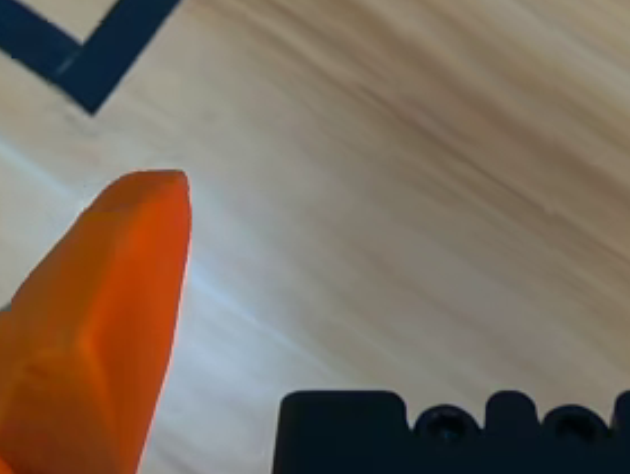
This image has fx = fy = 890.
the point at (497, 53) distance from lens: 13 in
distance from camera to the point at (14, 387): 4 in
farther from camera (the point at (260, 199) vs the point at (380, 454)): the point at (260, 199)
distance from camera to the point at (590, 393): 14 in
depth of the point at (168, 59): 14 in
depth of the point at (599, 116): 14 in
